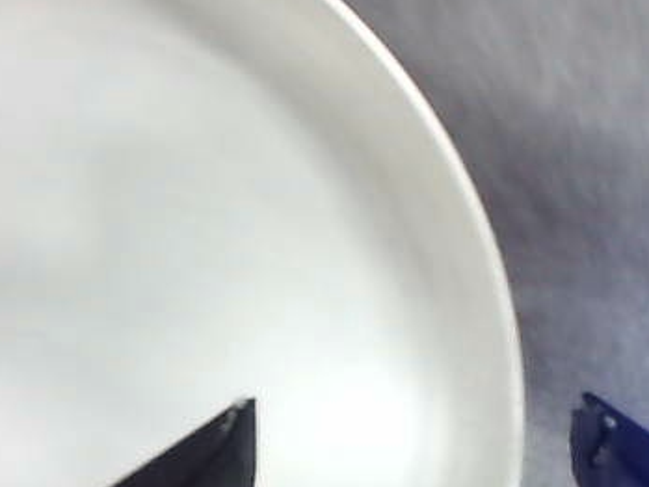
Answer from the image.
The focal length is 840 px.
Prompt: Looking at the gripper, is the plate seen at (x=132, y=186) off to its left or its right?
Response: left

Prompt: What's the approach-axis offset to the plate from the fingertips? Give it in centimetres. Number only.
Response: 7.1

